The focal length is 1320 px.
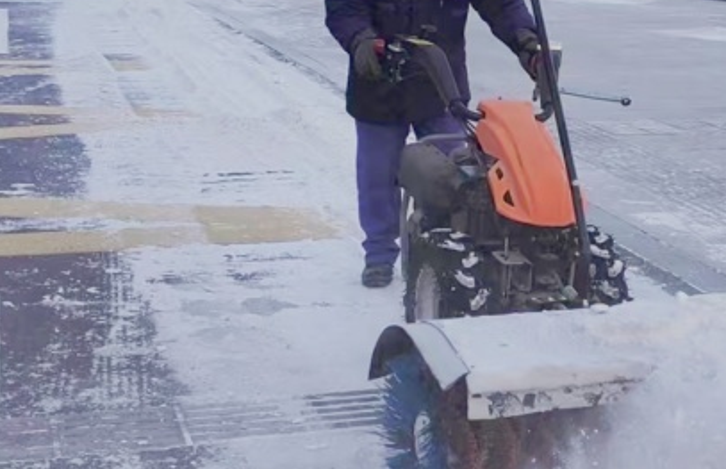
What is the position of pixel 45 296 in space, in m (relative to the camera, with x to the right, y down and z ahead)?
(-1.26, 0.25, 5.40)

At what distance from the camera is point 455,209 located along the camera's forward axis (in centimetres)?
423

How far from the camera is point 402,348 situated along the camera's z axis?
3.47m

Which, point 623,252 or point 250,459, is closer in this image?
point 250,459

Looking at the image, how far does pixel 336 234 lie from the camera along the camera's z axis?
6.38 metres

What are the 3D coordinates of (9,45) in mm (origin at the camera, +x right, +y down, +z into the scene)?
(-3714, -2000, 14215)

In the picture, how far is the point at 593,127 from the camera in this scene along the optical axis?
968 centimetres

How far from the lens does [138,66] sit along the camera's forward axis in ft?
41.1

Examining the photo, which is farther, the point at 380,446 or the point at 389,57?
the point at 389,57

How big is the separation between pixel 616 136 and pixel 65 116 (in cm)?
398

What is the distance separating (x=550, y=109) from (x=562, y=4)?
63.3 ft

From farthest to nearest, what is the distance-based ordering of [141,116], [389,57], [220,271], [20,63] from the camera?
[20,63]
[141,116]
[220,271]
[389,57]

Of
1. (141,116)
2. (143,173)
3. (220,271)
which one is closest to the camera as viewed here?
(220,271)

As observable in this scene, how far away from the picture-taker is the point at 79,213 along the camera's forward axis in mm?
6793

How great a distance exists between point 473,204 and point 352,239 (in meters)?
2.18

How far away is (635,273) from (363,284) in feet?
3.99

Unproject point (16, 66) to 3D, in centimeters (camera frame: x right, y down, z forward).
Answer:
(-319, -156, 1247)

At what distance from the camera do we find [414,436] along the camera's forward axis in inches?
135

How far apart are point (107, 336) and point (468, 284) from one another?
155 centimetres

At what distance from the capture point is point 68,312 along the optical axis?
521 centimetres

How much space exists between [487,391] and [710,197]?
4.72 metres

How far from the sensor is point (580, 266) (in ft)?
13.0

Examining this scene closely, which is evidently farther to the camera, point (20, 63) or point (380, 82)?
point (20, 63)
